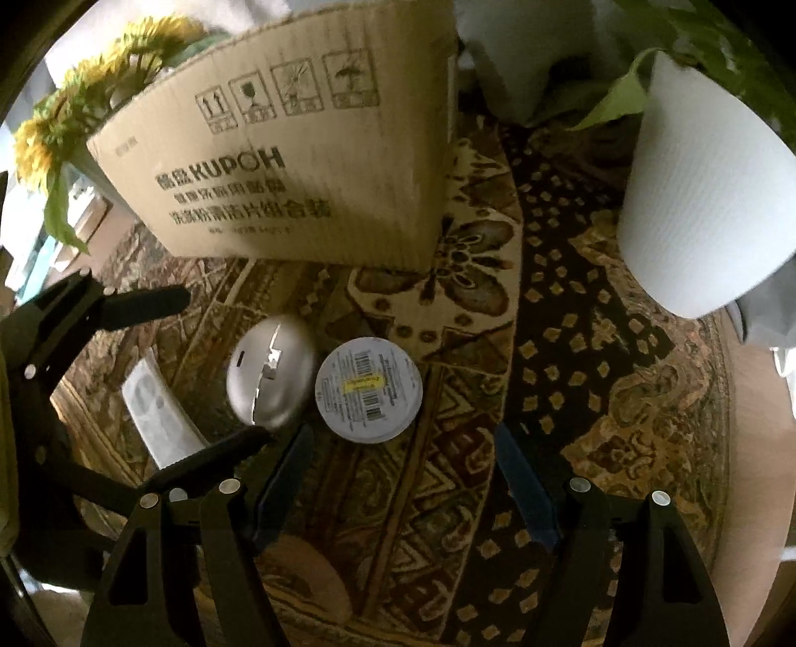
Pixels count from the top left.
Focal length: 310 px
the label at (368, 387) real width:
4.8cm
